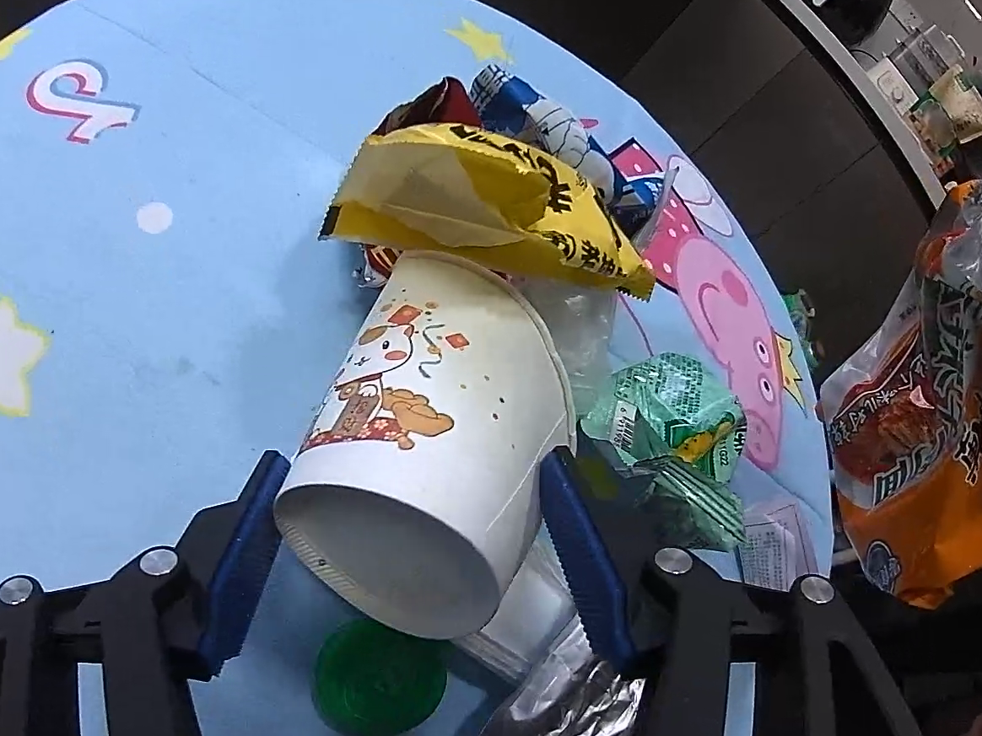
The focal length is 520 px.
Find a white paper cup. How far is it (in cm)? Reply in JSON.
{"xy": [433, 445], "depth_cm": 9.9}
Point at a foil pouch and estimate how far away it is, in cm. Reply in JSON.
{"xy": [568, 723], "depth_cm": 12.5}
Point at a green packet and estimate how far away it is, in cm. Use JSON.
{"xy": [677, 437], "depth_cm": 14.1}
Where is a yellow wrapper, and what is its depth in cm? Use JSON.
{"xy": [492, 209], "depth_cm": 11.7}
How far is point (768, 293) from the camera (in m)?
0.330
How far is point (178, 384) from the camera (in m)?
0.139
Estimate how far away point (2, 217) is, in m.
0.131
